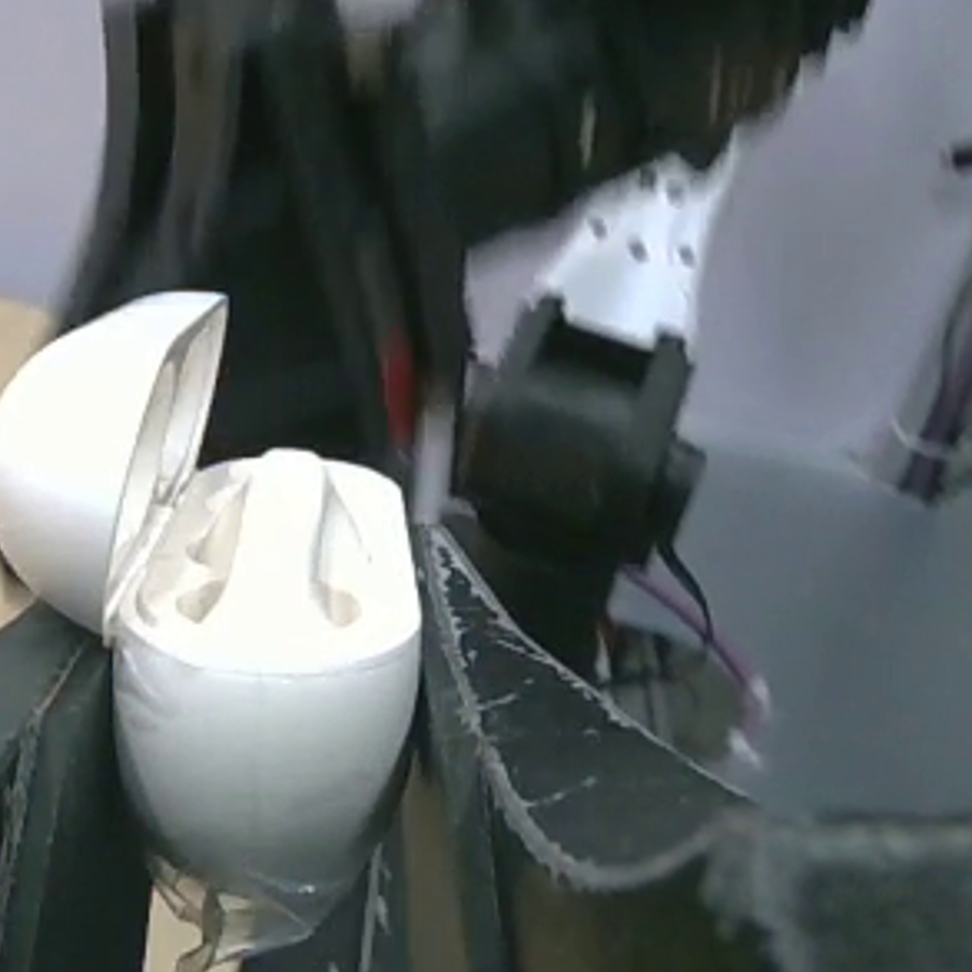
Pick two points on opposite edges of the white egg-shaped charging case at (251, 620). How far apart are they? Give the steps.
Real size ≈ 5.1 cm
Edge pixels: (97, 319), (368, 848)
Size in the image = √((368 - 97)² + (848 - 319)²) = 594 px
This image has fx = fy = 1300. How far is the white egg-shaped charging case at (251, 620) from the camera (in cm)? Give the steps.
Depth = focal length · real size / size in the image = 1300 · 5.1 / 594 = 11.2 cm
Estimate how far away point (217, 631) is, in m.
0.097
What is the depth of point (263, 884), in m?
0.095
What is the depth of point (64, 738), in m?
0.085
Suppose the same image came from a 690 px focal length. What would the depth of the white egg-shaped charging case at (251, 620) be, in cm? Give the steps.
Depth = focal length · real size / size in the image = 690 · 5.1 / 594 = 5.9 cm
